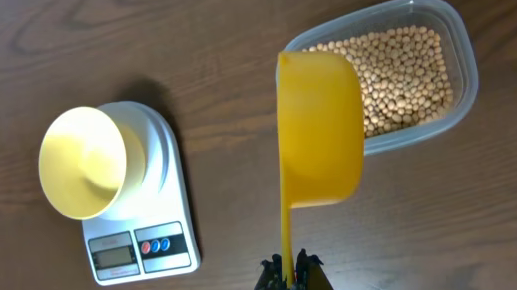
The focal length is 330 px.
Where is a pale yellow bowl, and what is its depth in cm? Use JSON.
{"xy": [91, 151], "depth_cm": 38.9}
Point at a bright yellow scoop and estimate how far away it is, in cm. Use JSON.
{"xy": [320, 116], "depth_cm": 9.5}
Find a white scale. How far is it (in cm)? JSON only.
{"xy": [138, 236], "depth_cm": 39.1}
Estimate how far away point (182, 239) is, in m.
0.376
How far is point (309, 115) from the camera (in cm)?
9.4
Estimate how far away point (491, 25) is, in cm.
31.3
